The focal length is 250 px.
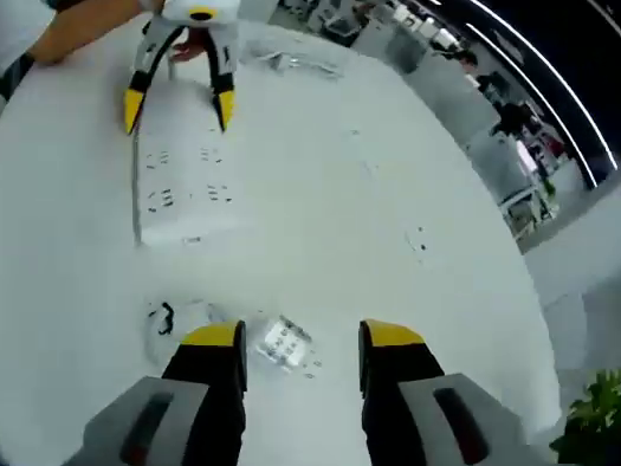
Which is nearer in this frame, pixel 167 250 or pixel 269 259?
pixel 167 250

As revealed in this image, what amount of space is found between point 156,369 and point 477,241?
0.422 m

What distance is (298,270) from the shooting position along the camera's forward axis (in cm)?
18.6

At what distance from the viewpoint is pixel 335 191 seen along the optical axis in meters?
0.227

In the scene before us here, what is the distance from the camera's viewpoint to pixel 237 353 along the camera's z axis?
0.081 metres

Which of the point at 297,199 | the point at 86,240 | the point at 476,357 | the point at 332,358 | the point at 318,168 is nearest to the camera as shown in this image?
the point at 86,240

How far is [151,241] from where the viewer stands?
5.67 inches

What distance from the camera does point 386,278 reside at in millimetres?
223

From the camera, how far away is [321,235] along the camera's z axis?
0.204 metres

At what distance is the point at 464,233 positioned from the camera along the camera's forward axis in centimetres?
31.6

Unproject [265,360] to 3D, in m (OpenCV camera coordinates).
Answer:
(-0.030, 0.088, 0.155)

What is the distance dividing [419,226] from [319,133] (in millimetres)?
152

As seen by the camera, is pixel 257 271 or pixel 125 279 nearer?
pixel 125 279

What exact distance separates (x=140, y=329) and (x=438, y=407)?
0.526ft

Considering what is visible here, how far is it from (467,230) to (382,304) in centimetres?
21.5

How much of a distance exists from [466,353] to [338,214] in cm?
25.6

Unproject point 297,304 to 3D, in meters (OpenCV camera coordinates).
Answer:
(-0.009, 0.053, 0.178)

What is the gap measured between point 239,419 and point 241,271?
0.375ft

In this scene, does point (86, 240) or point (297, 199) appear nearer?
point (86, 240)

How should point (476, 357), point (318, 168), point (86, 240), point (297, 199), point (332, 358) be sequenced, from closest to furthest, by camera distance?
point (86, 240) → point (332, 358) → point (297, 199) → point (318, 168) → point (476, 357)

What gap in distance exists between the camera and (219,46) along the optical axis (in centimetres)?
17.7

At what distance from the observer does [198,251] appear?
0.517 ft

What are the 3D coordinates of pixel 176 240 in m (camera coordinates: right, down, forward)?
(-0.090, 0.006, 0.153)
